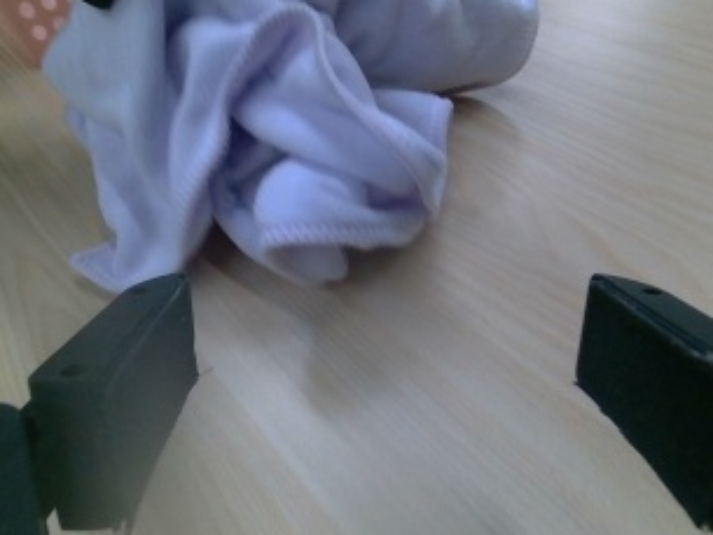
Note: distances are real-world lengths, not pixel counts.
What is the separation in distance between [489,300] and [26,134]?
0.289 meters

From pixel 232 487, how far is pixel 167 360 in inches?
3.47

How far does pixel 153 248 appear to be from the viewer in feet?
0.653

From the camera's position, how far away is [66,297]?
0.699ft

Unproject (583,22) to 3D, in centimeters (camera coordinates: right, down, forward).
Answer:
(14.4, -15.6, 32.6)

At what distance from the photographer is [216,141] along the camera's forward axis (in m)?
0.172

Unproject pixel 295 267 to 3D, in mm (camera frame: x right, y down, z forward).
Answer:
(-21, 0, 179)

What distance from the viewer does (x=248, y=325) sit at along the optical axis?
19.6 centimetres

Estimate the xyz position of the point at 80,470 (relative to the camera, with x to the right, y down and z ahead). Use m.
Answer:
(-0.037, 0.027, 0.066)

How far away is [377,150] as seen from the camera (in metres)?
0.167

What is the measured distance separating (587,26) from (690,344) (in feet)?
1.017

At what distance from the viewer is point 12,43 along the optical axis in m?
0.392

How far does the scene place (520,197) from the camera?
228 mm

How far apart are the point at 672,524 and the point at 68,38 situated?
256 millimetres

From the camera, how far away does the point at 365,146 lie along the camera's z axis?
16.7 centimetres

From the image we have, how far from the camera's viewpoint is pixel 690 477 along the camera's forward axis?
7.4 centimetres

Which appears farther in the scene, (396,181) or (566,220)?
(566,220)

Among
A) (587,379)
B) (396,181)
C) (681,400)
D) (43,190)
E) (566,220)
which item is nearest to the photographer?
(681,400)

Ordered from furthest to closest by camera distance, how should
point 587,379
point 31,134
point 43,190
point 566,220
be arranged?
point 31,134, point 43,190, point 566,220, point 587,379

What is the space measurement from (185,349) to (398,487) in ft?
0.289

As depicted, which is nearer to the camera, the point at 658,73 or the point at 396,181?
the point at 396,181

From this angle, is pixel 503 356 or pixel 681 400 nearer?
pixel 681 400

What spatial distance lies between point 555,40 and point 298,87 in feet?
0.711
